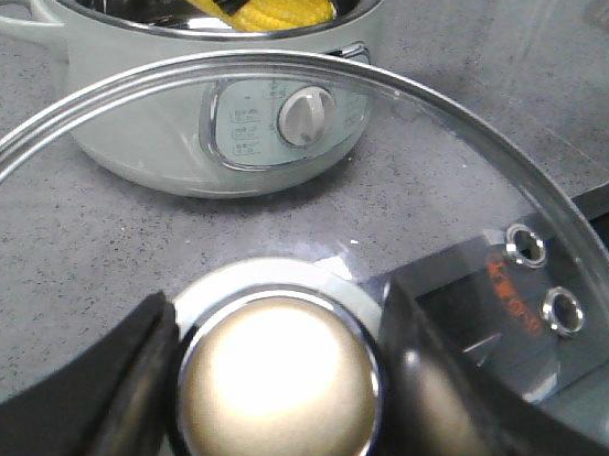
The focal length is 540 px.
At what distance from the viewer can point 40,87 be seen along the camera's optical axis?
486mm

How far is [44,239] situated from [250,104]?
0.168 m

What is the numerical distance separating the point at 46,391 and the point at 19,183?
1.195 feet

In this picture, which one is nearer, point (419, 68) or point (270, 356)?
point (270, 356)

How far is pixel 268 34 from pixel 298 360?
23.2 centimetres

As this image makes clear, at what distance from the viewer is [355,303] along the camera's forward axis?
0.415 ft

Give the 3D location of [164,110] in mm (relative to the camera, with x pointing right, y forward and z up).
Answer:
(-84, 322, 71)

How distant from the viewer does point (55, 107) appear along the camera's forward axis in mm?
155

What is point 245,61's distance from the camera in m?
0.171

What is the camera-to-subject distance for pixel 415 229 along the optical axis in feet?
1.309

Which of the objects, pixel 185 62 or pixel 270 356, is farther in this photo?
pixel 185 62

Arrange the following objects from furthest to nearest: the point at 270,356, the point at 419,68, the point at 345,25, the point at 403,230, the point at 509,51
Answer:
the point at 509,51
the point at 419,68
the point at 403,230
the point at 345,25
the point at 270,356

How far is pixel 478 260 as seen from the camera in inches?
14.85

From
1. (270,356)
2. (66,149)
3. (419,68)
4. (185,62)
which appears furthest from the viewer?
(419,68)

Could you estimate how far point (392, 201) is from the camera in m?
0.418

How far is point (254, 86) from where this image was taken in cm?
30.7

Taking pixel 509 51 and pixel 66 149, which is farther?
pixel 509 51

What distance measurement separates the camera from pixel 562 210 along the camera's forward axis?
0.553 ft

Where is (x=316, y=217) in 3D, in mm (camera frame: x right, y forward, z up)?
(8, 396, 8)

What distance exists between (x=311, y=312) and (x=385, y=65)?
1.636 ft

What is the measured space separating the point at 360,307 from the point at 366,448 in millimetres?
33

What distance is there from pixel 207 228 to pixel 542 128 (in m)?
0.326

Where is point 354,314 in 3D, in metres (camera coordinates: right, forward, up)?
(0.011, 0.116, -0.018)
